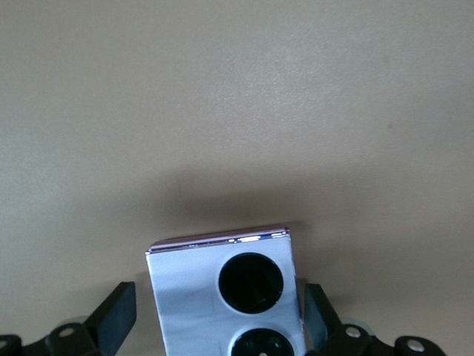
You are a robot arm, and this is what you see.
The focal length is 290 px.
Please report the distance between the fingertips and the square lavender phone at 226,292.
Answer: 0.024 m
